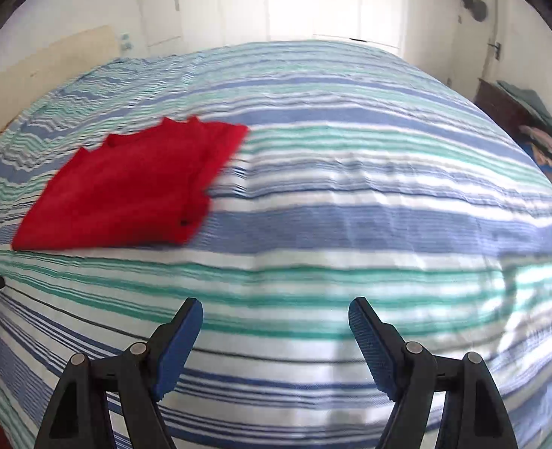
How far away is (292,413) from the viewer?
0.096m

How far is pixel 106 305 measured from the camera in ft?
0.455

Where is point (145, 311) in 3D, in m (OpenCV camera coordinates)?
(-0.093, 0.061, 0.138)

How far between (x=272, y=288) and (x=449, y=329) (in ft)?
0.432

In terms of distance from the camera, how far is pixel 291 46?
0.881m

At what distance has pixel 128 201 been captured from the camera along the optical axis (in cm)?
20.6

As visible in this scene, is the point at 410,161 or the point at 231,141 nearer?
the point at 410,161

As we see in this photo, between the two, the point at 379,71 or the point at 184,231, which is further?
the point at 379,71

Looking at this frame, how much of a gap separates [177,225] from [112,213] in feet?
0.292

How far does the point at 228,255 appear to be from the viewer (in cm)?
16.9

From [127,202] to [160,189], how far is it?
41 mm

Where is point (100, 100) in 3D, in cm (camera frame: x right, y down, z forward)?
(-72.3, -53.8, 65.8)

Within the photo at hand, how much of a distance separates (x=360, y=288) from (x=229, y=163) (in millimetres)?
185

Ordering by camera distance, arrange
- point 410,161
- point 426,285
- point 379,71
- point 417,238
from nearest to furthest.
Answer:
point 426,285 < point 417,238 < point 410,161 < point 379,71

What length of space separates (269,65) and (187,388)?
74.8 cm

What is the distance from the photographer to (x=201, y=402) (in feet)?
0.327

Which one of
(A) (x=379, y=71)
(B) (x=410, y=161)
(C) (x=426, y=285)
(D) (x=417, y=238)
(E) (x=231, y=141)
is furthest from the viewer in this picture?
(A) (x=379, y=71)

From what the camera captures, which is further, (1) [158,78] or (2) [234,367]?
(1) [158,78]

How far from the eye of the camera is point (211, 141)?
27.1cm

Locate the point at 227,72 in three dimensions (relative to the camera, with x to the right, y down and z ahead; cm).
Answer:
(-14.0, -45.7, 57.7)

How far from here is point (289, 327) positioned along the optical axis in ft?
0.428

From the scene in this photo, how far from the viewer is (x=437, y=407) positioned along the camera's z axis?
0.273 feet

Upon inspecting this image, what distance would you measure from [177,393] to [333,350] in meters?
0.098
